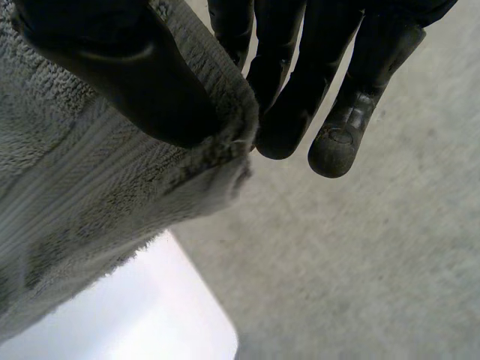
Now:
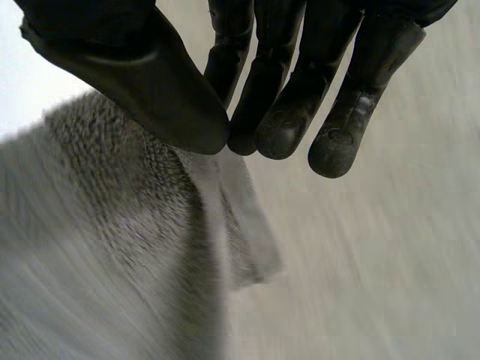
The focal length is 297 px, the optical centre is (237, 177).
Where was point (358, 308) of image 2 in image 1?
[295, 229]
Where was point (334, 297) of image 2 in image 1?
[277, 226]
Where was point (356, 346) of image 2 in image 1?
[300, 255]
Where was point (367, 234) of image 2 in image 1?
[287, 176]
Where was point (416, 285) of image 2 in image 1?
[328, 202]
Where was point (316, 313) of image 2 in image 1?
[267, 240]
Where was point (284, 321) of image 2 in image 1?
[248, 252]
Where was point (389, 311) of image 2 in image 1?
[315, 225]
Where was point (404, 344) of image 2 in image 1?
[330, 244]
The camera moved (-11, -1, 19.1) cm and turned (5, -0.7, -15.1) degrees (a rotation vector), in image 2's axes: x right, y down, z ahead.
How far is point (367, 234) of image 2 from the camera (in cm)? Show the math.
In image 1: (287, 176)
Lens distortion: small
Corrected for the turn = (287, 176) rotated by (-5, 0.7, 15.1) degrees = (286, 215)
Disparity in x = 286 - 367 = -81 px
Pixels from centre = 286 - 237 = 49 px
Depth = (focal length * move right - pixels from centre * move ahead) / disparity = (297 * (-11) - 49 * 19.1) / (-81) = (-3267 - 935.9) / (-81) = -4202.9 / (-81) = 51.9 cm
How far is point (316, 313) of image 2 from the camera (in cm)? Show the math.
In image 1: (267, 240)
Lens distortion: small
Corrected for the turn = (267, 240) rotated by (-5, 0.7, 15.1) degrees = (250, 274)
Disparity in x = 250 - 316 = -66 px
Pixels from centre = 250 - 237 = 13 px
Depth = (focal length * move right - pixels from centre * move ahead) / disparity = (297 * (-11) - 13 * 19.1) / (-66) = (-3267 - 248.3) / (-66) = -3515.3 / (-66) = 53.3 cm
